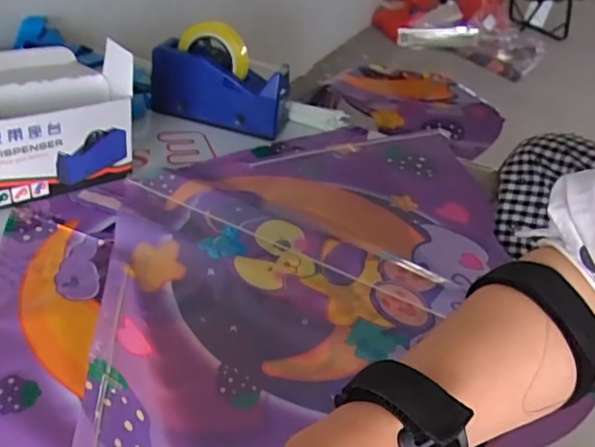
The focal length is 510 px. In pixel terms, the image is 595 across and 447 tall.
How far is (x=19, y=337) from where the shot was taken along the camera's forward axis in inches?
15.57

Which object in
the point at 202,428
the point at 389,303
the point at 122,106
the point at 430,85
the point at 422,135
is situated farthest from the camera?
the point at 430,85

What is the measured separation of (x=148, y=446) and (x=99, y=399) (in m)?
0.05

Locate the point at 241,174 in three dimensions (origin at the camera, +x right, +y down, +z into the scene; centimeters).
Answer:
(-7.6, -6.5, 67.5)

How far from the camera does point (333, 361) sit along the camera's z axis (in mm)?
434

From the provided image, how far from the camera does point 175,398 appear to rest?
14.89 inches

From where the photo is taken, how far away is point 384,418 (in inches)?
8.62

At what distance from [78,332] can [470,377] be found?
1.039 ft

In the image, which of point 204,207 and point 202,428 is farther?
point 204,207

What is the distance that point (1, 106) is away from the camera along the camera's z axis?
0.55m

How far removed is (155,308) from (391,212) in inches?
13.16

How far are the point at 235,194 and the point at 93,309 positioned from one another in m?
0.24

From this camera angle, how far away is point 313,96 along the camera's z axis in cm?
111.4

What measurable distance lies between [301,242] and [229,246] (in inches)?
3.13

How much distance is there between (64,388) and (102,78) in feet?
1.29

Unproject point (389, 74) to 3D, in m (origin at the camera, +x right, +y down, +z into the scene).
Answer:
(0.208, -0.339, 1.195)

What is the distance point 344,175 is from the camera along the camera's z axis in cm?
71.0

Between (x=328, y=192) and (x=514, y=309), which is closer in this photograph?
(x=514, y=309)

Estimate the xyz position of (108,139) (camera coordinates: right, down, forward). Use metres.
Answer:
(-0.221, -0.099, 0.577)

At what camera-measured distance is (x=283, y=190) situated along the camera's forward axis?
655 mm

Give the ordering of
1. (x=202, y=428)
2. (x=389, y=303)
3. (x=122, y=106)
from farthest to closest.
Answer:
(x=122, y=106) > (x=389, y=303) > (x=202, y=428)

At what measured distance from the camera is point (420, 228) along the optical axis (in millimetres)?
635
